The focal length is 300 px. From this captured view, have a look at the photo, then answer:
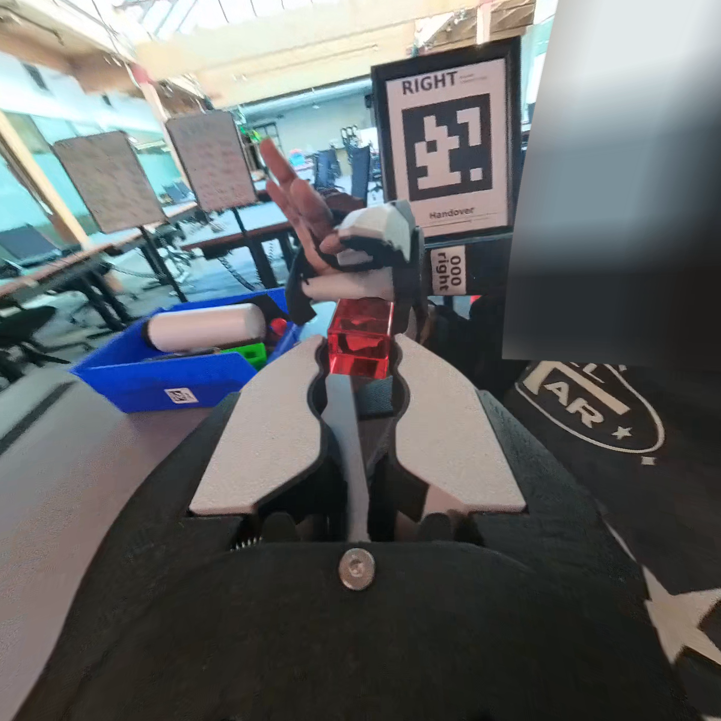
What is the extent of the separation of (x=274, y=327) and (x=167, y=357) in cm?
20.4

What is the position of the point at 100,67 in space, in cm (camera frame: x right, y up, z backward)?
(-412.1, 463.9, -479.4)

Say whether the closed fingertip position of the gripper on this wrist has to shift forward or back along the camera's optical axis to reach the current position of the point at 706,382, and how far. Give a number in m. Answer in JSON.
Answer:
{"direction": "forward", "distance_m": 0.039}

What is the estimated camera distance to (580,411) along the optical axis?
236mm

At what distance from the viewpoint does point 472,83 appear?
51.4 centimetres

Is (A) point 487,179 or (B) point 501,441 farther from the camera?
(A) point 487,179

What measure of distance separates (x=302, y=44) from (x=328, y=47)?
0.473 metres

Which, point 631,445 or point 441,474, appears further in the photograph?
point 631,445

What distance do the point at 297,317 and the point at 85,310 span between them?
15.281 ft

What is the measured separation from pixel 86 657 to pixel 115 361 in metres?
0.598

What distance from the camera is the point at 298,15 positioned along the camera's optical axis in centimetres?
443.3

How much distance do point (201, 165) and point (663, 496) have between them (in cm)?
158.5

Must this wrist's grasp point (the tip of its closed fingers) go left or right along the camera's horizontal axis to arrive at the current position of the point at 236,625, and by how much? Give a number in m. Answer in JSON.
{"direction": "left", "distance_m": 0.017}

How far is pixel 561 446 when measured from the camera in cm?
23.9

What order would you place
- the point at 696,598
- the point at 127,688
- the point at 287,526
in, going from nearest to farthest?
the point at 127,688
the point at 287,526
the point at 696,598

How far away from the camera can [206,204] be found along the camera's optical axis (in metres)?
1.294

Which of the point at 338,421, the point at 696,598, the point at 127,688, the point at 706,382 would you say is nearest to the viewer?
the point at 127,688

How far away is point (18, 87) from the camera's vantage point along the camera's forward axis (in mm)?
4155

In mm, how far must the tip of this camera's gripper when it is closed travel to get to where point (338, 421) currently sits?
273

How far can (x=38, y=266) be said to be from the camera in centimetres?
209.5

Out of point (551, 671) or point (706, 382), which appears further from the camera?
point (706, 382)

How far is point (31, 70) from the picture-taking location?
169.50 inches

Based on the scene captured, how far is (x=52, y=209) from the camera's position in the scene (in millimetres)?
3477

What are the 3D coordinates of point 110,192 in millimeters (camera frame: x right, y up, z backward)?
(-993, 668, -1200)

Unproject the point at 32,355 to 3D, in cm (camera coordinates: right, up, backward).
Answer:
(-253.2, 4.2, -233.2)

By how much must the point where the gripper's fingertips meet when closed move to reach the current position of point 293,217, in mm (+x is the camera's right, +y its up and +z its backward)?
(-45, 87, -61)

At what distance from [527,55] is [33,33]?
7135mm
